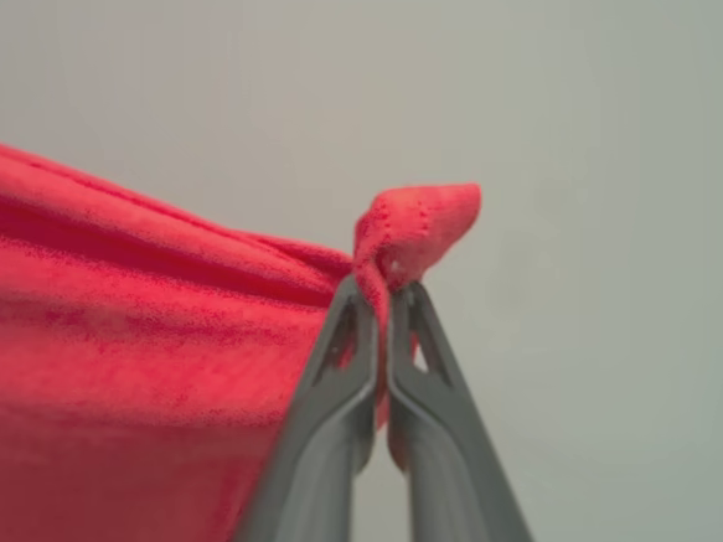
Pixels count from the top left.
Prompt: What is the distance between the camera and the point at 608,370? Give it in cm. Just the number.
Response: 27.3

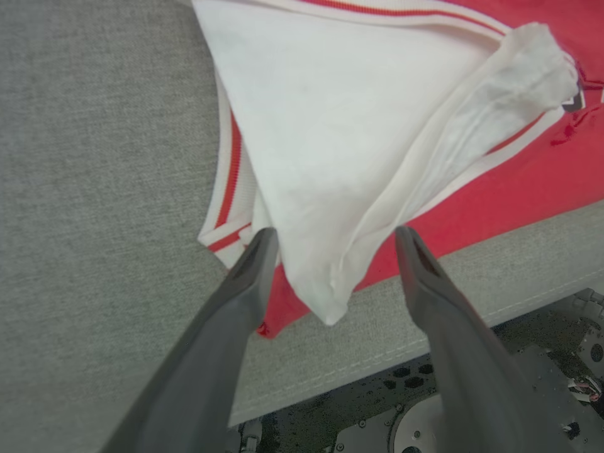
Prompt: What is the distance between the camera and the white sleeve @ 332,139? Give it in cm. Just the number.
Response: 12.3

